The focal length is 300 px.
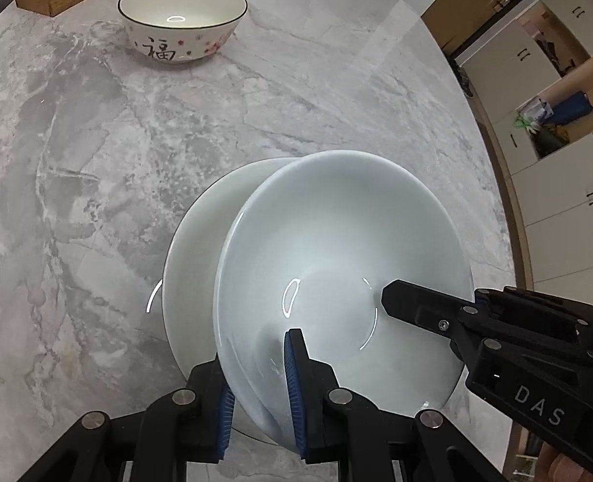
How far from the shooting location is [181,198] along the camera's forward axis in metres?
0.22

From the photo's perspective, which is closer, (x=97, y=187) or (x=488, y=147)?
(x=97, y=187)

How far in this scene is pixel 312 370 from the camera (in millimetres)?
91

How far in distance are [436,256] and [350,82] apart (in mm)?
281

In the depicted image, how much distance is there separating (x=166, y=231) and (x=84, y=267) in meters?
0.07

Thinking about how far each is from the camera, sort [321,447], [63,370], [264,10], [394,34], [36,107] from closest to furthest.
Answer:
[321,447], [63,370], [36,107], [264,10], [394,34]

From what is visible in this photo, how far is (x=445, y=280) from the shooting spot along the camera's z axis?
0.16 metres

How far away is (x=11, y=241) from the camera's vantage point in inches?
5.92

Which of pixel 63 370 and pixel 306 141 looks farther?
pixel 306 141

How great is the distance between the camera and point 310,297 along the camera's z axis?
15.8 cm

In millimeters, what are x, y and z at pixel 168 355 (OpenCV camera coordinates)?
(-86, 78, 180)

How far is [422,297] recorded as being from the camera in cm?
14.5

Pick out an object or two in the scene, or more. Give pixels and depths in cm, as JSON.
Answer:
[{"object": "white deep plate", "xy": [344, 253], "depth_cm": 16.6}, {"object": "cream plate", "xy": [193, 268], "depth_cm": 15.1}, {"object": "marble table", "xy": [27, 194], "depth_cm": 16.4}, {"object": "flowered bowl", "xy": [182, 16], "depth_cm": 27.8}]

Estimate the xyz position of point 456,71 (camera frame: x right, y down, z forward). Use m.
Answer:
(1.810, -1.874, 2.569)

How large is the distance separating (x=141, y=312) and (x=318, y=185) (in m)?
0.14

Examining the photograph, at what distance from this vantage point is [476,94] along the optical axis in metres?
2.58

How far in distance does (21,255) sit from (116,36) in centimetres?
26.2

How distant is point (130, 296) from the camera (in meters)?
0.18
